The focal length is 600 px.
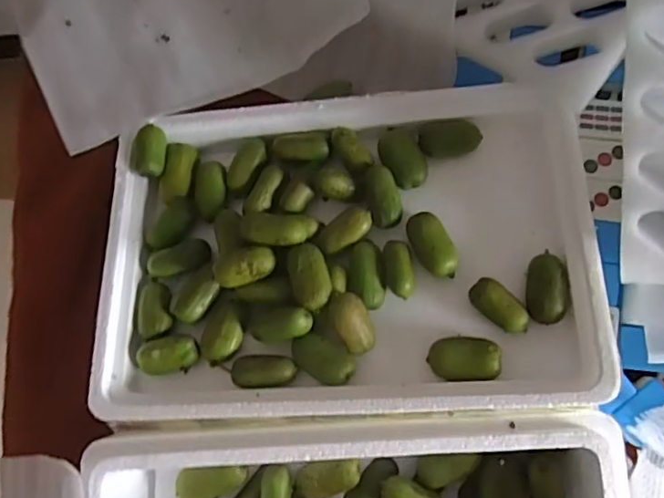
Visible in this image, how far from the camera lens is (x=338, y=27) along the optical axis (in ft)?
1.529

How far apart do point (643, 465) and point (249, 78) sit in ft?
1.364

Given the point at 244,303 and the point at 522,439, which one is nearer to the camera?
the point at 522,439

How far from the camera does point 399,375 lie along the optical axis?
1.328 feet

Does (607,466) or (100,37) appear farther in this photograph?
(100,37)

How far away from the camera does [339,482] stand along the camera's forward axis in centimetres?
40.9

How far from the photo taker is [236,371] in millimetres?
409

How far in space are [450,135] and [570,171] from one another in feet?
0.301

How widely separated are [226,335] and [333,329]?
0.249 ft

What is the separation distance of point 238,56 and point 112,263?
7.77 inches

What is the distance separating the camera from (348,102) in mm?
451

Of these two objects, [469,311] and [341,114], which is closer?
[469,311]

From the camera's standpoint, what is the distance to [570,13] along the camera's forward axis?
41.1 cm

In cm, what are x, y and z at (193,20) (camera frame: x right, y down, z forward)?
(-11.5, -19.0, 50.3)

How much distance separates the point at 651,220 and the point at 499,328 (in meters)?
0.128

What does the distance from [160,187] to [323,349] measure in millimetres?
187

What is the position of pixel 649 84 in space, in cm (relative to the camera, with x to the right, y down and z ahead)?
(17.4, -9.0, 32.1)

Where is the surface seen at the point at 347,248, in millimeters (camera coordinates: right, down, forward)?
(11, 0, 428)

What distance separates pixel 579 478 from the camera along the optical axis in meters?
0.389

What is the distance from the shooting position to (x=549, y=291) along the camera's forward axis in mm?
387

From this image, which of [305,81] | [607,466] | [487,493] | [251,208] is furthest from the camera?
[305,81]

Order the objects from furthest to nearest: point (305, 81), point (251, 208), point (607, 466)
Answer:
point (305, 81) → point (251, 208) → point (607, 466)

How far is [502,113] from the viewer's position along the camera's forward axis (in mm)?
434
